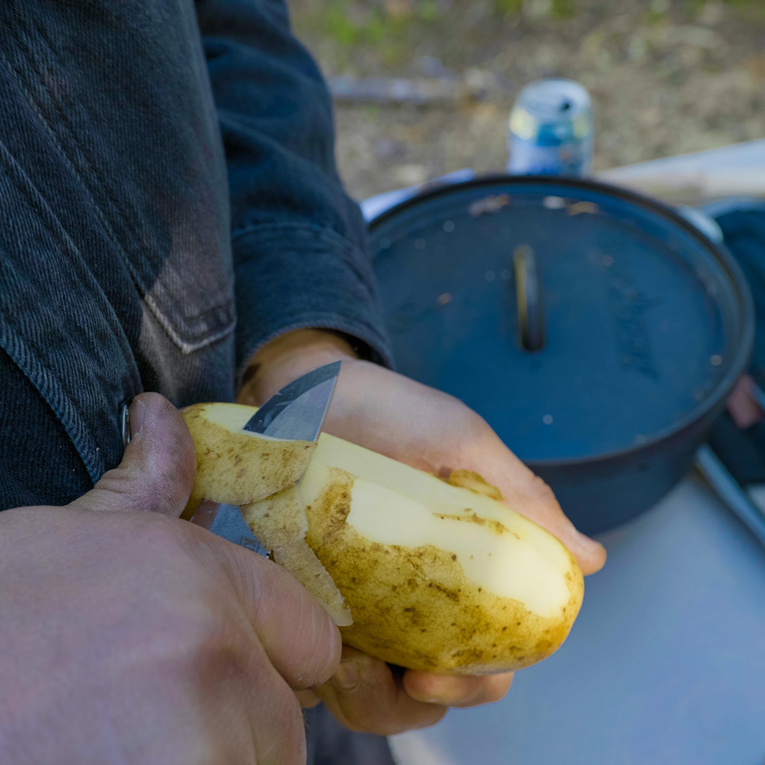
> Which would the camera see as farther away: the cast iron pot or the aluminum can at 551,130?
the aluminum can
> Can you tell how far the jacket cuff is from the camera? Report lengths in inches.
around 20.4 inches
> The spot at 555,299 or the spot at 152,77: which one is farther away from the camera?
the spot at 555,299
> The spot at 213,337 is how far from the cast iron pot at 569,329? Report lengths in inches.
around 9.2 inches
